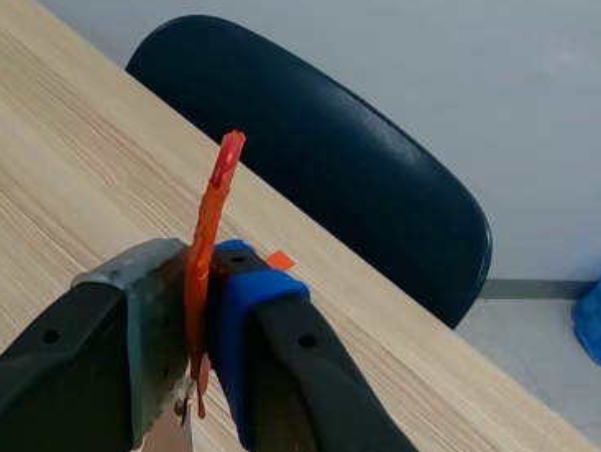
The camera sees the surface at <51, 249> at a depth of 47 cm.
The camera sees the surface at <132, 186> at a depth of 55 cm.
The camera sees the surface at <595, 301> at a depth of 183 cm.
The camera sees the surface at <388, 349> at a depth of 53 cm.
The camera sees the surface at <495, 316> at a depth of 180 cm.
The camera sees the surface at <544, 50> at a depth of 120 cm.
